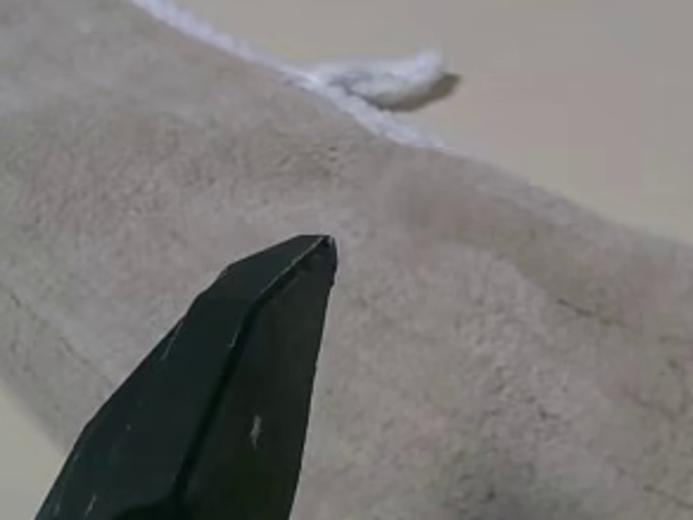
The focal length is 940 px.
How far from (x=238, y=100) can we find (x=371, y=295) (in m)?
0.10

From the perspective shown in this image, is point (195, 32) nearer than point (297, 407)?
No

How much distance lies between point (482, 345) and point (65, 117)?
160mm

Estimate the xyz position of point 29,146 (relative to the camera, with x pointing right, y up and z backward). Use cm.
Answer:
(-9.1, 3.4, -28.6)

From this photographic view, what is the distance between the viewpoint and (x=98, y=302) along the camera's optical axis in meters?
0.23

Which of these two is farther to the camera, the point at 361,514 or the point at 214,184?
the point at 214,184

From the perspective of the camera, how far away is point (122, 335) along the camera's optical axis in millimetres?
221

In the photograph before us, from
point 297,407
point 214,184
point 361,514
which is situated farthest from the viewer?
point 214,184

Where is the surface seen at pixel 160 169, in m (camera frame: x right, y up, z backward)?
(-0.051, 0.025, -0.268)

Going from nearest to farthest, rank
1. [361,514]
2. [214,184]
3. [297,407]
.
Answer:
[297,407], [361,514], [214,184]

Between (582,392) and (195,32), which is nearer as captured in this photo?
(582,392)

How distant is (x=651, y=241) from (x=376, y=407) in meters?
0.08

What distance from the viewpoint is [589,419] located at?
0.599 ft

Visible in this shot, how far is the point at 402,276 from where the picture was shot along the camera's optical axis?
0.722 ft

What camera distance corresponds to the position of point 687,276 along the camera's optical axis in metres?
0.20

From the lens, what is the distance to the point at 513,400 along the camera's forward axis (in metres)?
0.19

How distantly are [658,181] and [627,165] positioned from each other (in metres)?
0.01

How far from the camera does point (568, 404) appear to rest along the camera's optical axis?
0.611 ft

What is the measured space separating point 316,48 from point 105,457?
0.772 feet

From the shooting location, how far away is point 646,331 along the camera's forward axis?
195mm

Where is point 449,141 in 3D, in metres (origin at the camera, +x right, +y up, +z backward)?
(0.029, 0.033, -0.255)

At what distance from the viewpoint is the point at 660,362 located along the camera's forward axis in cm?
18.8

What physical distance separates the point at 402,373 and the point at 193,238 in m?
0.07
